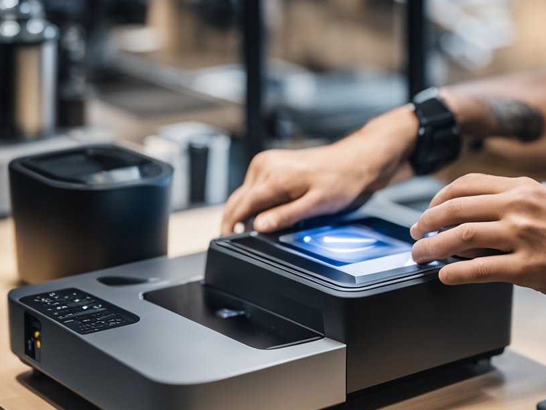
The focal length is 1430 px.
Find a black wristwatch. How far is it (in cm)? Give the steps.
Pixel: (433, 133)
Opposite edges: (432, 88), (434, 170)
Apparent size = √((434 − 432)² + (170 − 88)²) = 82 px
Actual size ≈ 7.7 cm
Depth = focal length × actual size ÷ apparent size = 1430 × 7.7 ÷ 82 = 134.3 cm
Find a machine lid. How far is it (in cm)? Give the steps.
Pixel: (339, 251)
Opposite edges: (218, 241), (444, 263)
Apparent size = √((444 − 218)² + (263 − 241)²) = 227 px
Actual size ≈ 18.0 cm
Depth = focal length × actual size ÷ apparent size = 1430 × 18.0 ÷ 227 = 113.4 cm
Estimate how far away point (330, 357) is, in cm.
103.5
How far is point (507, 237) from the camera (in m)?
1.084
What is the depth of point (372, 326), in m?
1.052
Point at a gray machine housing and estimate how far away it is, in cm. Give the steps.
Pixel: (221, 357)
Opposite edges: (13, 349), (507, 328)
Apparent size = √((507 − 13)² + (349 − 328)²) = 494 px
Actual size ≈ 36.5 cm
Depth = focal length × actual size ÷ apparent size = 1430 × 36.5 ÷ 494 = 105.7 cm
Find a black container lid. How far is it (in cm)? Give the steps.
Pixel: (97, 166)
Opposite edges: (10, 164), (172, 169)
Apparent size = √((172 − 10)² + (169 − 164)²) = 162 px
Actual size ≈ 14.8 cm
Depth = focal length × actual size ÷ apparent size = 1430 × 14.8 ÷ 162 = 130.6 cm
